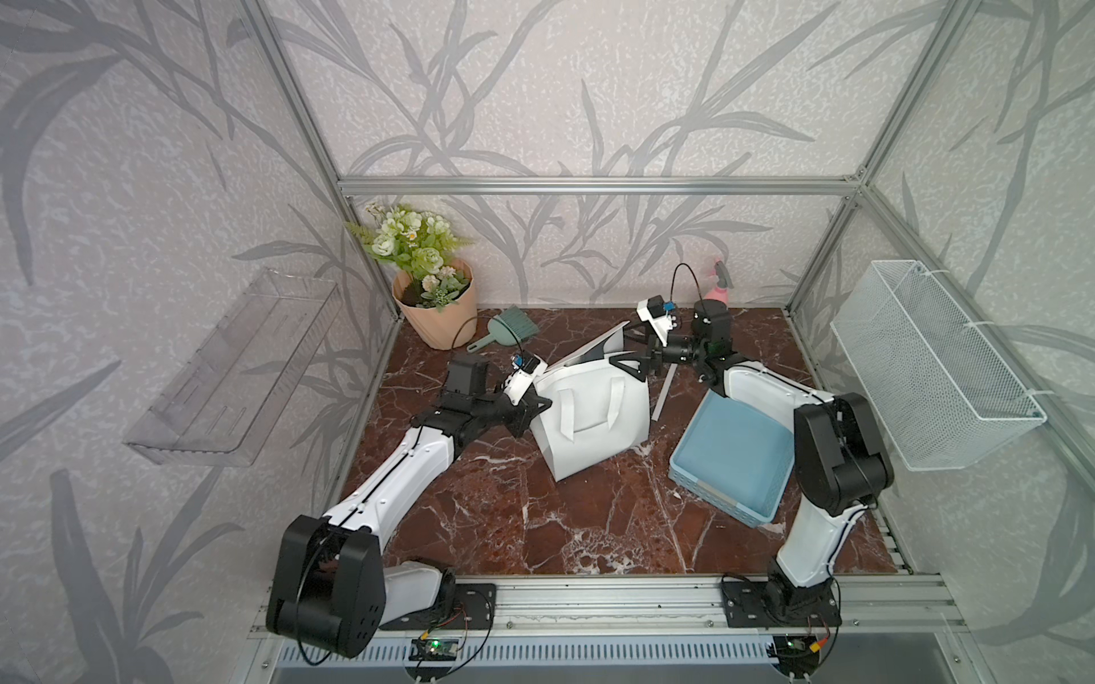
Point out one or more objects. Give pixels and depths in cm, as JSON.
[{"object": "white insulated delivery bag", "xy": [597, 410], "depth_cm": 84.7}, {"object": "green circuit board", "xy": [421, 649], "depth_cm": 71.4}, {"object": "pink spray bottle", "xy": [720, 294], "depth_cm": 108.8}, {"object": "right circuit board with wires", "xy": [801, 652], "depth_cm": 72.6}, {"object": "aluminium base rail", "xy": [702, 624], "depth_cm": 74.6}, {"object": "white wire mesh basket", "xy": [931, 375], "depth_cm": 64.8}]
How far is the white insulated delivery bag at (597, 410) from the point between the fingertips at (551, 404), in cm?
9.6
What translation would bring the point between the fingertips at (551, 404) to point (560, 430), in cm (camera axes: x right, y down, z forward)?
1.9, 4.6, -1.9
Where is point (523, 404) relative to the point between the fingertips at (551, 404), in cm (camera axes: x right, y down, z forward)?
-4.4, -1.4, -8.5
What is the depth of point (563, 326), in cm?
119.1
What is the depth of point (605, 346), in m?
0.834
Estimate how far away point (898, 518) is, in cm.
89.1
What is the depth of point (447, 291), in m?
1.003
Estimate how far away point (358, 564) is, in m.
0.404
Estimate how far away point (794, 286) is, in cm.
122.5
